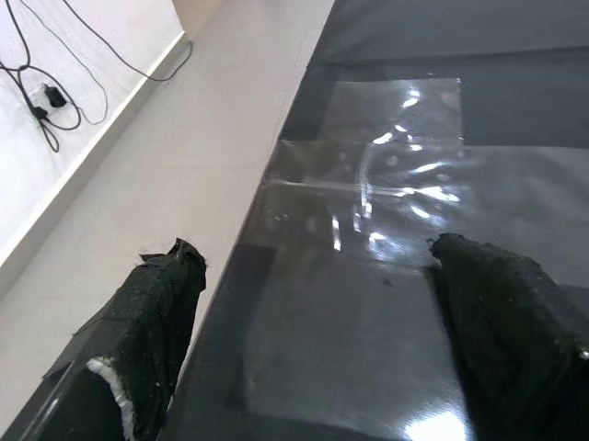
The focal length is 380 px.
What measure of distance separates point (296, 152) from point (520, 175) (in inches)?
3.93

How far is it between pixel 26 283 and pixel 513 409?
113.7 centimetres

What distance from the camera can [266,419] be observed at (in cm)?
10.5

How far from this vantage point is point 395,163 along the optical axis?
0.17 meters

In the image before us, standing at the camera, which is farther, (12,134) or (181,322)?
(12,134)

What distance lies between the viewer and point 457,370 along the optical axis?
0.10 meters

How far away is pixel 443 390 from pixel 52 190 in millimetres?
1202

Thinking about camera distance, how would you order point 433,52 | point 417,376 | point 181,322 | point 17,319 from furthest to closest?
point 17,319
point 433,52
point 417,376
point 181,322

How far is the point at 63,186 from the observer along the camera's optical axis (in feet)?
3.53

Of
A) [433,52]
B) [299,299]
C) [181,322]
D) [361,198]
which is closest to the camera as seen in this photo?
[181,322]

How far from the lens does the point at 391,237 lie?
0.14 metres

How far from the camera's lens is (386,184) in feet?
0.54

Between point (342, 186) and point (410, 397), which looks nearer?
point (410, 397)

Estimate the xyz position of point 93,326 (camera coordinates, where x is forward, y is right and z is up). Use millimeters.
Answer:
(64, -35, -18)

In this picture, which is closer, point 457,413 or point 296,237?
point 457,413

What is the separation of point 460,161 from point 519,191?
0.092ft

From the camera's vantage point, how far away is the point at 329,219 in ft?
0.51

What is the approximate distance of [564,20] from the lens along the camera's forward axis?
9.16 inches

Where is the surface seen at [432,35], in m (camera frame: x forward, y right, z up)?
(0.249, 0.090, 0.124)

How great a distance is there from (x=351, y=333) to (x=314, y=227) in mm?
49

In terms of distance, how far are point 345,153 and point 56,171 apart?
1.13 m

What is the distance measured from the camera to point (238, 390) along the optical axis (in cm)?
11.2

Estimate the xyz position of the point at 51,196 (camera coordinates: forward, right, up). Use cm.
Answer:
(104.9, -69.3, 6.6)
